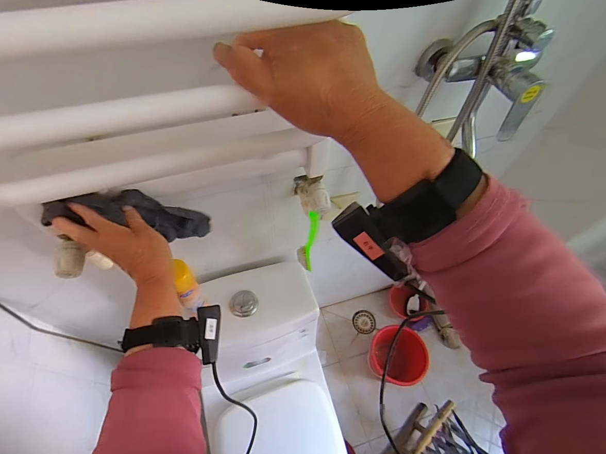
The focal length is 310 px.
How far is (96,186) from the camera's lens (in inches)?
11.20

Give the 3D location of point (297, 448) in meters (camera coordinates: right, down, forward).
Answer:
(-0.016, 0.584, 0.825)

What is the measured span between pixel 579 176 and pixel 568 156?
0.068m

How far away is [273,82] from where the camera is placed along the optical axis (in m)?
0.222

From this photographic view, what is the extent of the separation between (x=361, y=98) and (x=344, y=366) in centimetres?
132.0

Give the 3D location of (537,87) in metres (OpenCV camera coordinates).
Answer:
(0.321, -0.191, 0.427)

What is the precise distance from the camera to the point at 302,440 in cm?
83.2

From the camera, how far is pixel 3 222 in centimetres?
60.9

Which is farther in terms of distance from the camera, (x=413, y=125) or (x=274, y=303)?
(x=274, y=303)

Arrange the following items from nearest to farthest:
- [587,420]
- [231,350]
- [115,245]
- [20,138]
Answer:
[587,420]
[20,138]
[115,245]
[231,350]

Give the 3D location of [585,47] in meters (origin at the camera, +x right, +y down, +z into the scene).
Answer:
(0.547, -0.349, 0.607)

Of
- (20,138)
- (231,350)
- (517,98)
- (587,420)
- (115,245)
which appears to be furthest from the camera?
(231,350)

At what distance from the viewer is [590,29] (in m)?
0.592

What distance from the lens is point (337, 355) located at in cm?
136.2

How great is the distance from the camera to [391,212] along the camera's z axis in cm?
23.1

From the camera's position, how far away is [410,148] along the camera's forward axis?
0.205 m

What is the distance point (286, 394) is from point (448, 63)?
0.867m

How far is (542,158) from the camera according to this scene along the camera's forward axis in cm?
87.9

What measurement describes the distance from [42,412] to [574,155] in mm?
1379

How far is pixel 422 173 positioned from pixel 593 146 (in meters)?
0.814

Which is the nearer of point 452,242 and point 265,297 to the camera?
point 452,242

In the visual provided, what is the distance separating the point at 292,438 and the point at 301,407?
7.6cm
